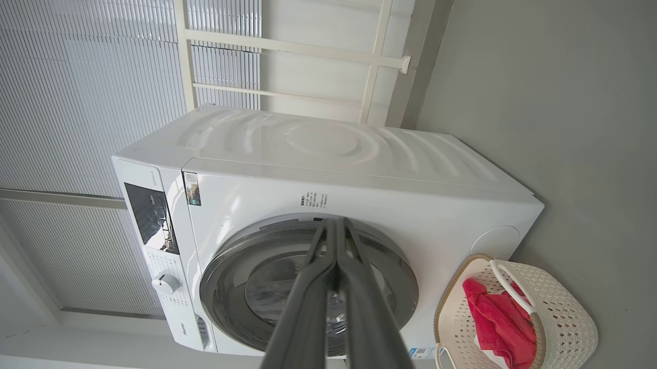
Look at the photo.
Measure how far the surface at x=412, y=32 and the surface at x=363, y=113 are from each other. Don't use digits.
four hundred thirty-seven millimetres
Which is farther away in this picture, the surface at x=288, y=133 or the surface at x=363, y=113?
the surface at x=363, y=113
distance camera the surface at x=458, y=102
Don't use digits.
nine hundred two millimetres
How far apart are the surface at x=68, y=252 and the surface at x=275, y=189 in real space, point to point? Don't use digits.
two thousand three hundred seventy-eight millimetres
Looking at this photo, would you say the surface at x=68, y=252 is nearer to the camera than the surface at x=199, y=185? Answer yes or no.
no
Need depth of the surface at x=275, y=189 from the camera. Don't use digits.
four hundred eighty-one millimetres
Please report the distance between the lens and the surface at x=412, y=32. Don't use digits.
one thousand one hundred ninety-four millimetres
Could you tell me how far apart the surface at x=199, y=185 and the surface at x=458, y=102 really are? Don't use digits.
nine hundred three millimetres
